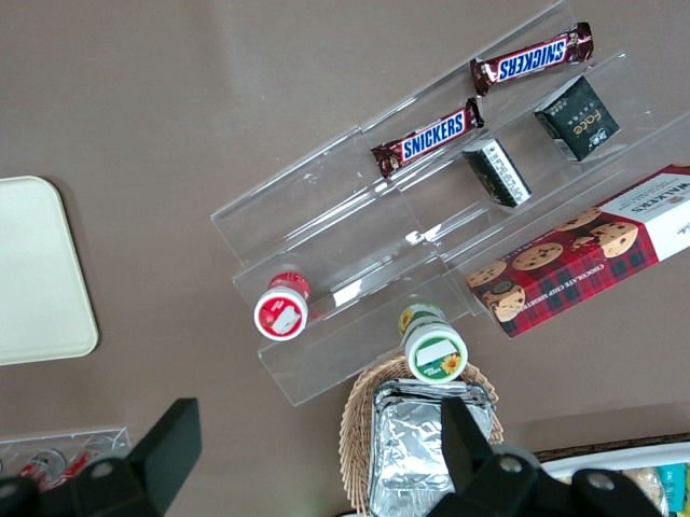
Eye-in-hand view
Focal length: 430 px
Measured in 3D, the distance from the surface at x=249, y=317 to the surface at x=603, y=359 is 0.517m.
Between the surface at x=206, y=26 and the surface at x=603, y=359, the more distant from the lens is the surface at x=603, y=359.
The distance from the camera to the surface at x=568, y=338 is 0.620m.
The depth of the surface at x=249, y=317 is 0.610m.
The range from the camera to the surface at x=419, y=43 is 0.530m.
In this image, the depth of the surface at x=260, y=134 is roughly 0.550m.
